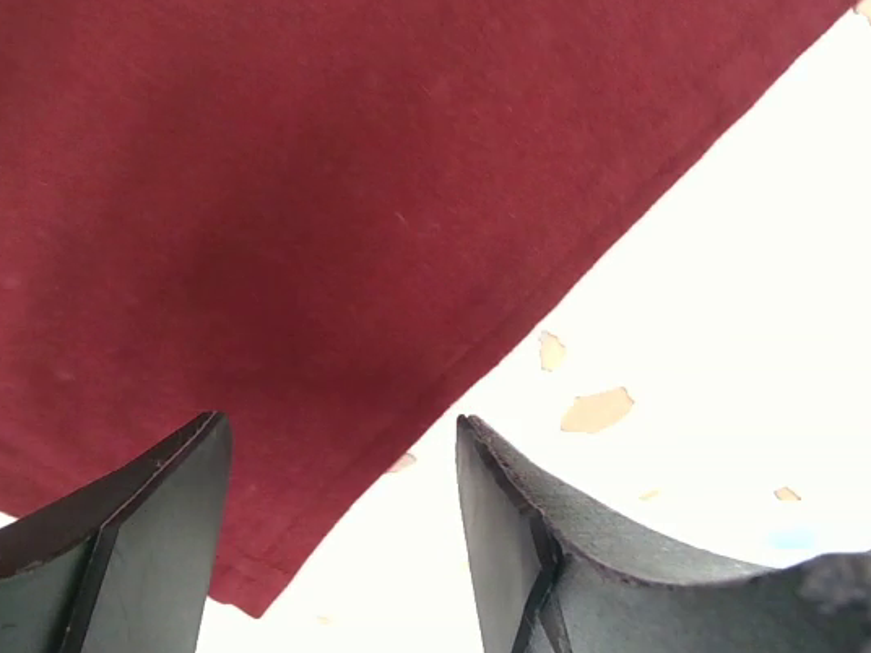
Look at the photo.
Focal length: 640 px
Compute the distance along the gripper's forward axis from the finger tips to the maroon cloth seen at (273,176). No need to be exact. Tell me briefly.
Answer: About 3 centimeters along the axis.
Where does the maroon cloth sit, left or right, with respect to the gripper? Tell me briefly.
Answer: Left, no doubt.
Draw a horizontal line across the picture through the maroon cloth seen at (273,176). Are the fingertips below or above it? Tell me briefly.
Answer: The fingertips appear below the maroon cloth seen at (273,176) in the picture.
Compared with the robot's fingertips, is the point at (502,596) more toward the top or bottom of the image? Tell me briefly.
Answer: The point at (502,596) is nearer the bottom of the image than the robot's fingertips.
